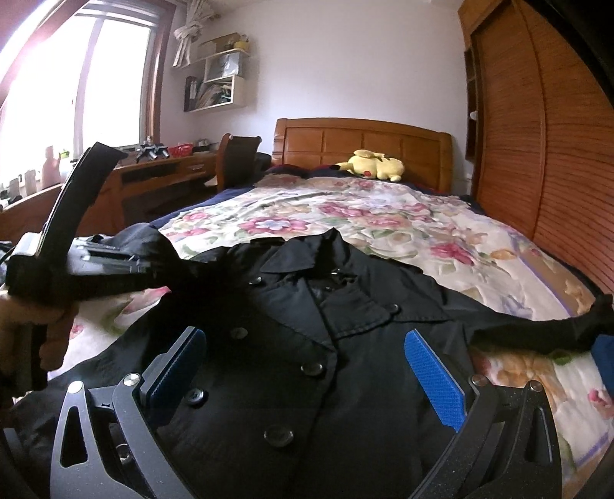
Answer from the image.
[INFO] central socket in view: No.
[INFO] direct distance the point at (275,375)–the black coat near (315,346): 6.5 centimetres.
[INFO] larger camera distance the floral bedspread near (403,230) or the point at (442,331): The floral bedspread near (403,230).
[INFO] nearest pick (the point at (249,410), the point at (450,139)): The point at (249,410).
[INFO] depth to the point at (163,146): 138.3 centimetres.
